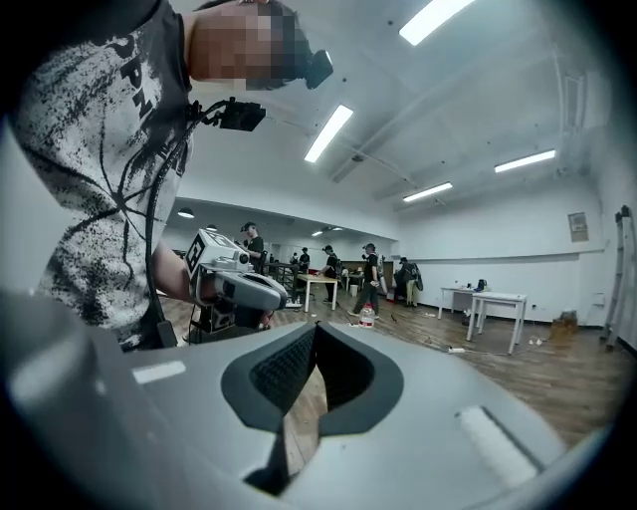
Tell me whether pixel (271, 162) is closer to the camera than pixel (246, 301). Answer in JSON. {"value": false}
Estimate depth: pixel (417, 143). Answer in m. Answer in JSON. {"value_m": 2.28}
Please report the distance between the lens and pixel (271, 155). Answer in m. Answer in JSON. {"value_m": 3.32}
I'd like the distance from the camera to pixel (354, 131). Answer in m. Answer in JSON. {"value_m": 2.27}
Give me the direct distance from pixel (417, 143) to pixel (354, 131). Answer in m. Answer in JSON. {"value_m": 1.29}
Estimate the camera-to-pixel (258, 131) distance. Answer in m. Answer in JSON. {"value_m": 2.54}
